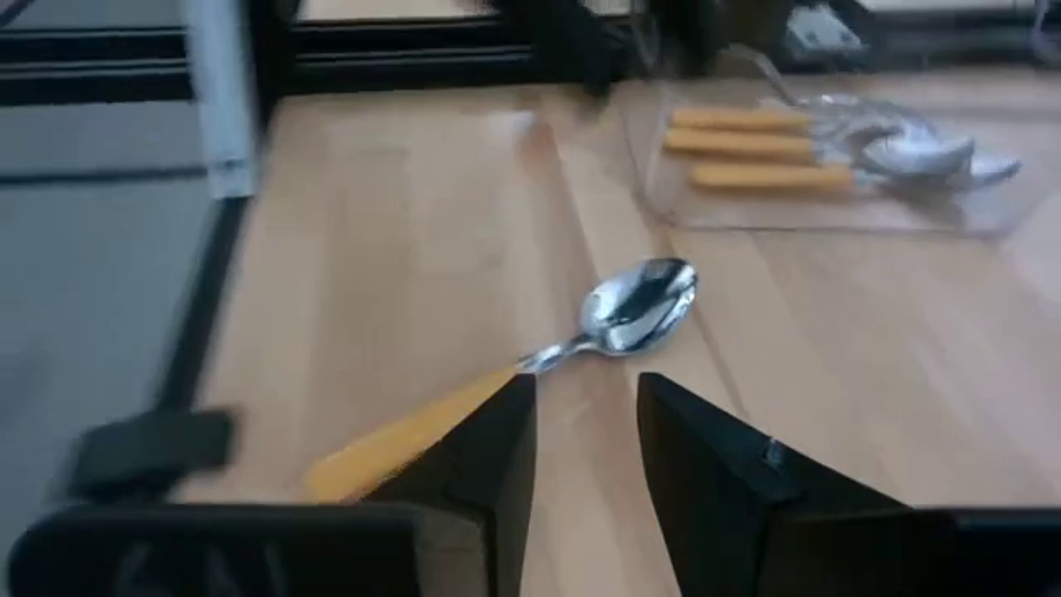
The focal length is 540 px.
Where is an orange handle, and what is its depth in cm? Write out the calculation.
Pixel: (687, 140)
Opposite edges: (665, 139), (812, 149)
Size in pixels = sqrt((812 - 665)**2 + (149 - 139)**2) = 147 px
Physical size ~ 9.4 cm
Depth = focal length * physical size / size in pixels = 540 * 9.4 / 147 = 34.5 cm
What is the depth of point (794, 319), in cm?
25.5
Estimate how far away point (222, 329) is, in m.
0.24
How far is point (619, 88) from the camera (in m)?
0.39
